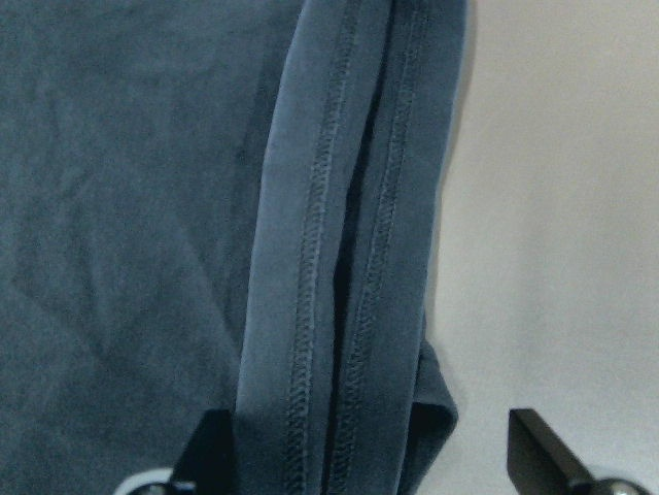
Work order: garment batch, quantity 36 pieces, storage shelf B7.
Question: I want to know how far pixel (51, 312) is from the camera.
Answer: From the lens, pixel (51, 312) is about 0.181 m away.

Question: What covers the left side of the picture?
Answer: Dark blue-grey fabric

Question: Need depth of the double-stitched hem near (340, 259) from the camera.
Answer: The camera's distance to the double-stitched hem near (340, 259) comes out to 0.166 m.

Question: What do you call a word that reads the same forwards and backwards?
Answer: A palindrome

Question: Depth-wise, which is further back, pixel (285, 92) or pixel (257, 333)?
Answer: Measured from the camera, the farther of pixel (285, 92) and pixel (257, 333) is pixel (285, 92).

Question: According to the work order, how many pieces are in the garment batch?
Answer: The garment batch has 36 pieces.

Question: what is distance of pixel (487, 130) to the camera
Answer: Seen from the camera, pixel (487, 130) lies at a depth of 0.198 m.

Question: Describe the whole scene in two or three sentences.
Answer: A dark blue-grey piece of fabric lies on a pale, plain surface, with two stitched bands running side by side along its edge. Dark gripper parts show at the bottom of the picture, one near the left and one near the right.

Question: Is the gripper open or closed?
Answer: The gripper is open.

